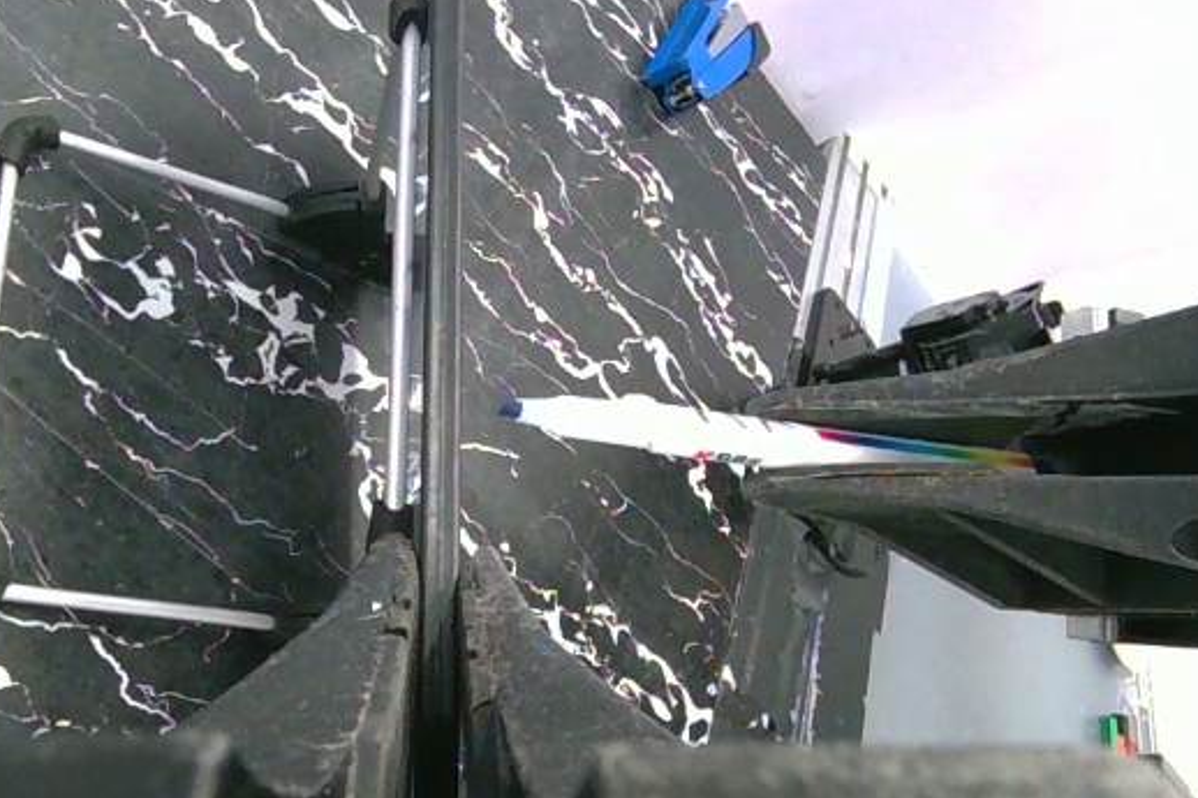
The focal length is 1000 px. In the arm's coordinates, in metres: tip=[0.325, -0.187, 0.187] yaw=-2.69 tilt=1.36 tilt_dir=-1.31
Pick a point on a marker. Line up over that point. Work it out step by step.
Marker: at (692, 431)
Spot straight below the gripper: (12, 699)
Error right in the image ≈ 0.063 m
Error up in the image ≈ 0.038 m
Image right, in the arm's axes = (cos(yaw), sin(yaw)) = (cos(-2.69), sin(-2.69)) = (-0.900, -0.436)
Image up, in the arm's axes = (-sin(yaw), cos(yaw)) = (0.436, -0.900)
Move = error right × image right + error up × image up = 0.063 × (-0.900, -0.436) + 0.038 × (0.436, -0.900) = (-0.040, -0.062) m
Target = tip + move = (0.325, -0.187) + (-0.040, -0.062) = (0.285, -0.249) m
Distance to move = √((-0.040)² + (-0.062)²) = 0.074 m
Lined up before moving (within 0.02 m)? 0.074 ≥ 0.02, so no
